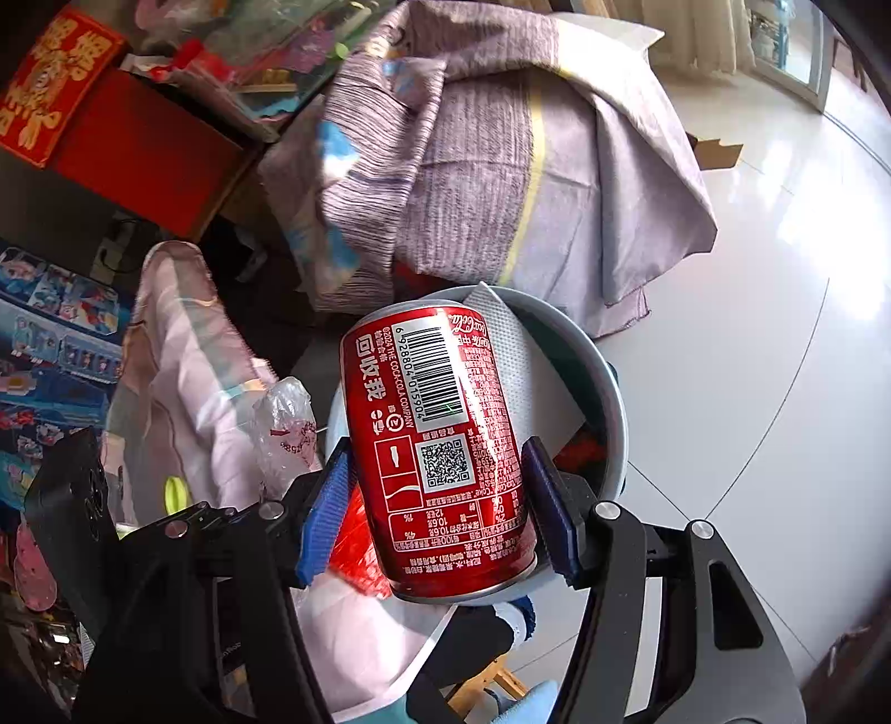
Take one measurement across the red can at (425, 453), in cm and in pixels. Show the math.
Actual size ≈ 4.9 cm
Edge pixels: (358, 469), (512, 433)
Apparent size = √((512 − 358)² + (469 − 433)²) = 158 px
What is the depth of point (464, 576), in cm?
8.3
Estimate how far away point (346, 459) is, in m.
0.10
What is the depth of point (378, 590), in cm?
19.3
